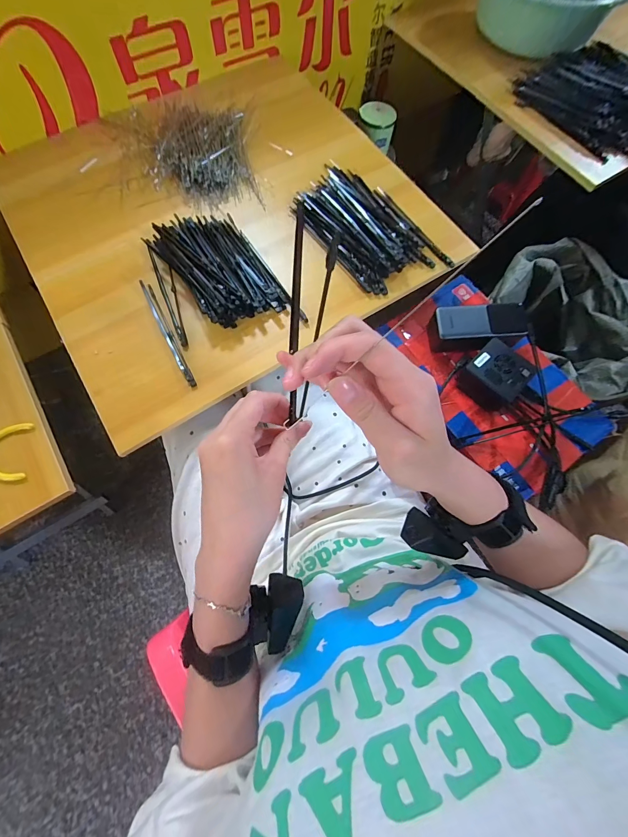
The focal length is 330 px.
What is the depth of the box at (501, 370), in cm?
48.6
